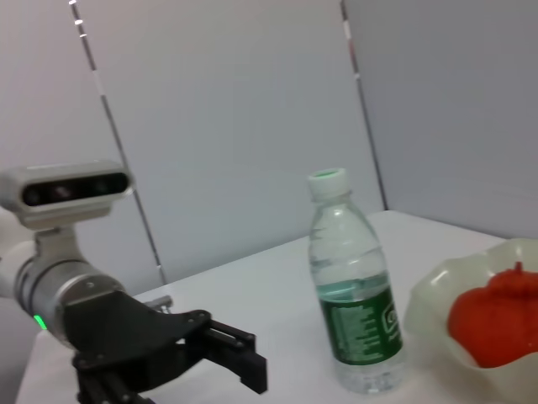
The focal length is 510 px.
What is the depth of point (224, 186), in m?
0.807
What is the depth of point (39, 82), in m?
0.706
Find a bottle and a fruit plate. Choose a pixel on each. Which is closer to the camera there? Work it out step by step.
Bottle: at (353, 285), depth ≈ 38.0 cm
Fruit plate: at (437, 319), depth ≈ 42.3 cm
Comparison: 38.0 < 42.3
Closer: bottle
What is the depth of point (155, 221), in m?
0.786
